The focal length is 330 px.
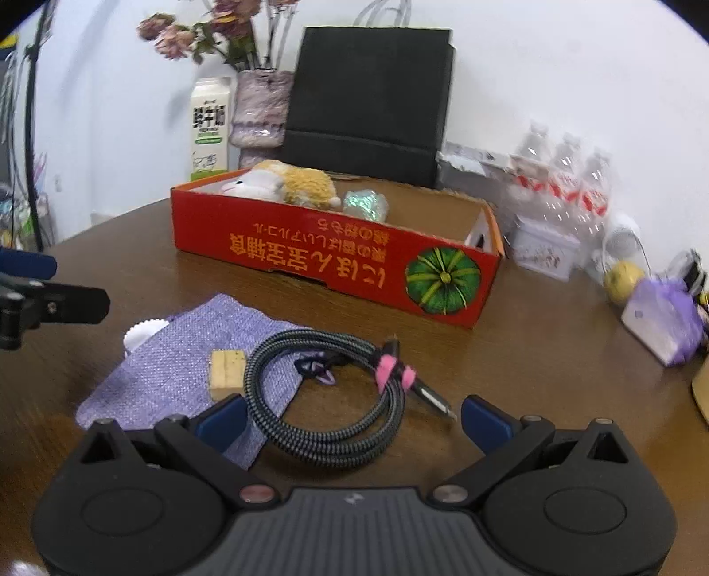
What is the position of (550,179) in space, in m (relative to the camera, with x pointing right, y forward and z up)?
(0.307, 0.421, 0.221)

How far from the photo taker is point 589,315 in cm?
32.9

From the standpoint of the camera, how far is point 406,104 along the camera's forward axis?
399mm

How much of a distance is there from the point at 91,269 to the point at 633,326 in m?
0.65

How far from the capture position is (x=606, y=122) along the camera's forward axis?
368 millimetres

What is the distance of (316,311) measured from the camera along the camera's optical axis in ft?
0.85

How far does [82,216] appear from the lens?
0.96 m

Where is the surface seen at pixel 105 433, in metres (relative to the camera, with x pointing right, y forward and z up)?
(-0.069, 0.066, -0.031)

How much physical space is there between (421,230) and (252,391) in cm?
36.6

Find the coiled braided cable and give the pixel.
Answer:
[328, 399]

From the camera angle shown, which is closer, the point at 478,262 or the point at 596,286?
the point at 478,262

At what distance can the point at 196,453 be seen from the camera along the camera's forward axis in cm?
6.7

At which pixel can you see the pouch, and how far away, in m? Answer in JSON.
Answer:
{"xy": [177, 377], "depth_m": 0.167}

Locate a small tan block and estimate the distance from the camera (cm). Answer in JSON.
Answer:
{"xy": [227, 368], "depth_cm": 17.2}

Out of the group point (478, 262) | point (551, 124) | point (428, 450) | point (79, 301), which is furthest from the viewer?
point (551, 124)

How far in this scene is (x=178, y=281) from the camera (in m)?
0.27

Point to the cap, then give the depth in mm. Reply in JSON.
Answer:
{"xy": [144, 332], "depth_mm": 177}

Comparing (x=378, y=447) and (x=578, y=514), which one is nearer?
(x=578, y=514)

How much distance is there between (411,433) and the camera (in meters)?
0.17

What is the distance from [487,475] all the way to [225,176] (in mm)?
418

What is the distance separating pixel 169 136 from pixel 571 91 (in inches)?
36.22
